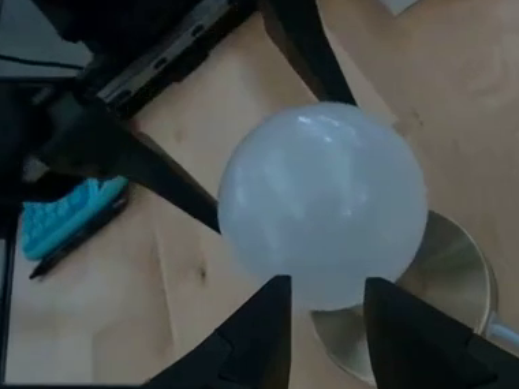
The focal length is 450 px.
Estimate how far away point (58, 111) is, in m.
0.168
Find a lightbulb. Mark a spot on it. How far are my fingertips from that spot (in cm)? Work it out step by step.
Where the fingertips would meet: pixel (325, 291), depth ≈ 10.9 cm
Lightbulb: pixel (323, 198), depth ≈ 11.5 cm
Forward = object depth − fingertip depth = 11.5 − 10.9 = 0.6 cm
Right of the fingertips ≈ 0.0 cm
Down from the fingertips ≈ -2.3 cm
Straight-line distance = √(forward² + right² + down²) = √(0.6² + 0.0² + (-2.3)²) = 2.4 cm
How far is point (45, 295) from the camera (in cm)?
43.6
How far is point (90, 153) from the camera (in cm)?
16.6
